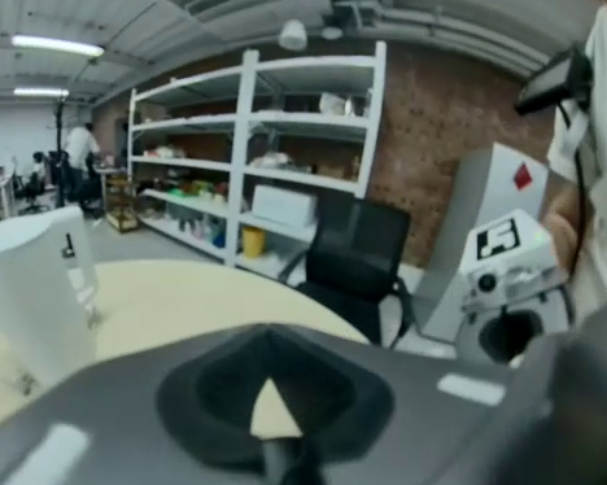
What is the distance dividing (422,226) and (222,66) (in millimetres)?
3058

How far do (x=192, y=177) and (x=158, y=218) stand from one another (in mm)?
722

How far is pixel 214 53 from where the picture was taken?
1720 millimetres

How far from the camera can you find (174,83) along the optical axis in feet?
4.41

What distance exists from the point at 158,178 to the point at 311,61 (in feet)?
7.36

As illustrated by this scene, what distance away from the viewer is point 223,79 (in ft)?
4.41

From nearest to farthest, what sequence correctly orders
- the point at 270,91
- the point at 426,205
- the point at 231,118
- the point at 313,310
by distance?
the point at 313,310 < the point at 231,118 < the point at 270,91 < the point at 426,205

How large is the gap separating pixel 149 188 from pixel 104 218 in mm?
1275

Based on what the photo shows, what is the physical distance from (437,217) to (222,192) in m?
2.26

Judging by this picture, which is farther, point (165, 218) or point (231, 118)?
point (165, 218)

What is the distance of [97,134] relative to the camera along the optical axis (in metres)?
2.46

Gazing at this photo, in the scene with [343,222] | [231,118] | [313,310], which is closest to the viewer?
[313,310]

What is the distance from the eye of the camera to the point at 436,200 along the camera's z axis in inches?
73.32

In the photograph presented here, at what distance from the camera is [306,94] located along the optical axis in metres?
1.64

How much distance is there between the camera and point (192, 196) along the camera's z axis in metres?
1.84

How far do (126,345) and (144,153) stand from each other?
2586 mm

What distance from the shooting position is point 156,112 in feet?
6.56

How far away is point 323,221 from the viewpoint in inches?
42.44

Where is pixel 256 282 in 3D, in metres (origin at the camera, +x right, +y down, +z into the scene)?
(-0.133, 0.115, 0.542)

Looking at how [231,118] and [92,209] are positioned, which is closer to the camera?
[231,118]

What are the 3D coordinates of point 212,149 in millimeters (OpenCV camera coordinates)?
(-1076, -1124, 2010)

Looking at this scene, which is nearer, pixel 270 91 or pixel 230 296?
pixel 230 296

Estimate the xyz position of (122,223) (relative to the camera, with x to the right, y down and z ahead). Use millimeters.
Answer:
(-2399, -215, 1917)
